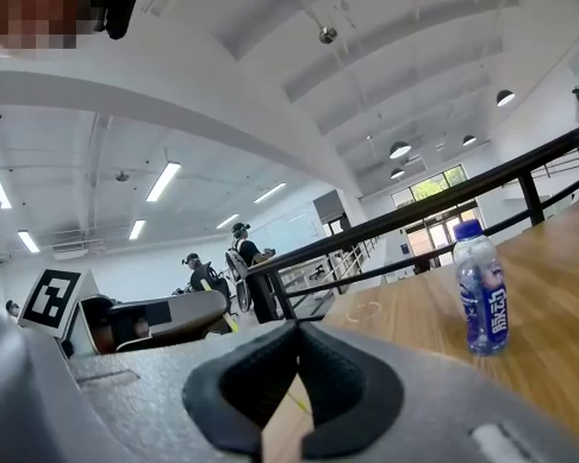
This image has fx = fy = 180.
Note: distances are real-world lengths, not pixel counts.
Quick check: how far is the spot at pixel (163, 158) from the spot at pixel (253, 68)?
2.74 metres

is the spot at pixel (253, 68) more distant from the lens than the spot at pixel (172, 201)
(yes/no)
no

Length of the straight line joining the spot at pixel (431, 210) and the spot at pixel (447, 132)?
8.16 metres

